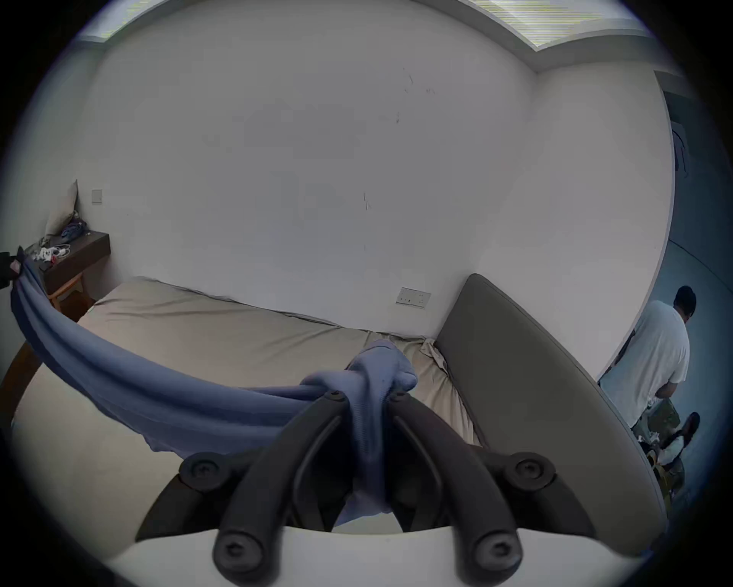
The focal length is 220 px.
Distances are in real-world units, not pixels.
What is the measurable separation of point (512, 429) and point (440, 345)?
25.97 inches

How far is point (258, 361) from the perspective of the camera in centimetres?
76.9

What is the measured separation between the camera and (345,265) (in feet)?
3.324

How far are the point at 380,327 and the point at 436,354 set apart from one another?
1.140 feet

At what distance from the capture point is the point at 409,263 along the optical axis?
104.4cm

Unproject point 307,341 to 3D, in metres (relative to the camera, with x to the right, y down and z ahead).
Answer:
(-0.275, 0.219, 0.974)

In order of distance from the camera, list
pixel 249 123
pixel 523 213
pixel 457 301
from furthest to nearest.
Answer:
1. pixel 457 301
2. pixel 523 213
3. pixel 249 123

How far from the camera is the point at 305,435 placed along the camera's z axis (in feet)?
0.211

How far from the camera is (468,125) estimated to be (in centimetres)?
73.1

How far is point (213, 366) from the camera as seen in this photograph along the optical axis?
0.657m

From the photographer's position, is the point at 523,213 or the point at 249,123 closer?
the point at 249,123

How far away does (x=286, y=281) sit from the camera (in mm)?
1015

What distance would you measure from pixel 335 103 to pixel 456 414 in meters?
1.410

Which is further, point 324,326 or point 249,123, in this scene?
point 324,326

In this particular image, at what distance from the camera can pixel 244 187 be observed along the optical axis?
0.777m

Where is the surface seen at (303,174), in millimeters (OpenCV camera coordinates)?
(-263, -497, 794)

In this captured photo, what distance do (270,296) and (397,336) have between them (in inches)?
28.78

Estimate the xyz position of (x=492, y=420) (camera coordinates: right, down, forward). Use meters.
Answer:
(0.500, 0.504, 0.673)

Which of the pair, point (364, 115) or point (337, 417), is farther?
point (364, 115)

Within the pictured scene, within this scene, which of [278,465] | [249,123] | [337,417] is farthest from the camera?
[249,123]

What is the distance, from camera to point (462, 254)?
105.0cm

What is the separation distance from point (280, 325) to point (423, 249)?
78.8cm

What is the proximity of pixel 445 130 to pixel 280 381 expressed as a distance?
1249 millimetres
